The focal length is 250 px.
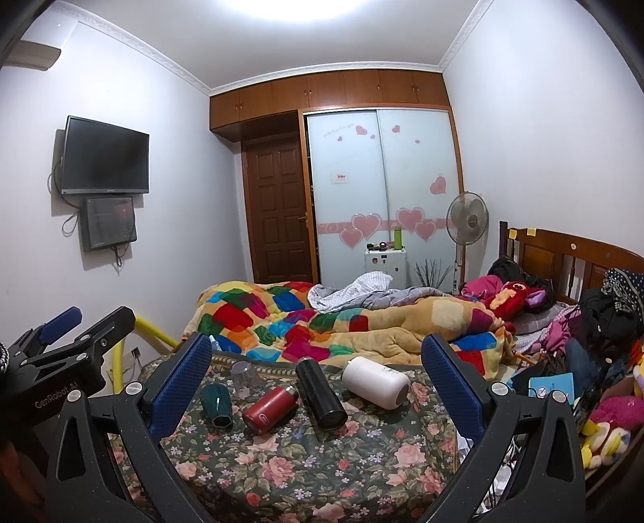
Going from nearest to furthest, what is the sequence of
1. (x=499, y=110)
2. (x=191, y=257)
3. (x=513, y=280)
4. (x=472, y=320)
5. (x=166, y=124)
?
(x=472, y=320), (x=513, y=280), (x=499, y=110), (x=166, y=124), (x=191, y=257)

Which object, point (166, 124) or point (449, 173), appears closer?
point (166, 124)

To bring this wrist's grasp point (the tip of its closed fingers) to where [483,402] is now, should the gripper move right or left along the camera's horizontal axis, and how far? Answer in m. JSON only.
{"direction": "right", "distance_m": 0.059}

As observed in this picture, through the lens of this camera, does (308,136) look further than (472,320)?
Yes

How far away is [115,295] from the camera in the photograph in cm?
114.7

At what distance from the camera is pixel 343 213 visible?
2.333m

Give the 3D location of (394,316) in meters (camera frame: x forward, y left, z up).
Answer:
(0.908, -0.309, -0.192)

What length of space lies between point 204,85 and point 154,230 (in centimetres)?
171.6

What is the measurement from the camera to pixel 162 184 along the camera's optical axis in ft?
5.300

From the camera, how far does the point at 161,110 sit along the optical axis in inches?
57.11

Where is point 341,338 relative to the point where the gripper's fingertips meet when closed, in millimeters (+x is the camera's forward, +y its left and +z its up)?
(793, -102, -240)

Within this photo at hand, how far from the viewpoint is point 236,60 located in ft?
5.409

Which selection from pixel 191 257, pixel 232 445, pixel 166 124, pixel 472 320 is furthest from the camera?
pixel 191 257

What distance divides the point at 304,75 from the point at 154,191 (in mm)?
1861

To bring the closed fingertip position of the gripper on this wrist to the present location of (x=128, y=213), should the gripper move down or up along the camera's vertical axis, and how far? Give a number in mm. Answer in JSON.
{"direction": "up", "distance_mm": 364}

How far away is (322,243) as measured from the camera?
7.957 feet

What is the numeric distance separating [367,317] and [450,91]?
244.2cm

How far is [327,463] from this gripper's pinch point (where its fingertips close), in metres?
0.373

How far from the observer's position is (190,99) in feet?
5.979

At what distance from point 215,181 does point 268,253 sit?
3.732 ft

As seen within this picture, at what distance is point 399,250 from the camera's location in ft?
6.573

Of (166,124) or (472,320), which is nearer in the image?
(472,320)

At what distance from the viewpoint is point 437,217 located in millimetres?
2178

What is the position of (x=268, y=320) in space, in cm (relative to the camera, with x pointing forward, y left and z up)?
(112.8, 21.2, -25.2)

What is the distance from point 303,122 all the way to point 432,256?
182.0cm

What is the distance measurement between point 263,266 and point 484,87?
3.123 m

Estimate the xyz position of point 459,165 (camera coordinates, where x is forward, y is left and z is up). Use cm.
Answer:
(202.3, -144.0, 100.4)
